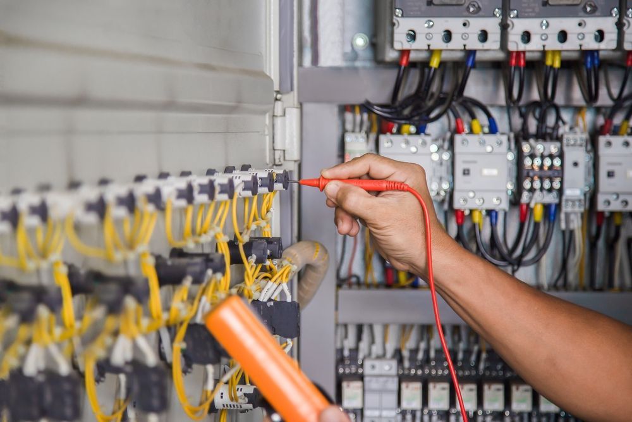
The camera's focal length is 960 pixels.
Edge to edge, the panel hinge near (286, 133) spans 0.030m.
The panel hinge near (286, 133) appears at a camera distance of 1.046m.
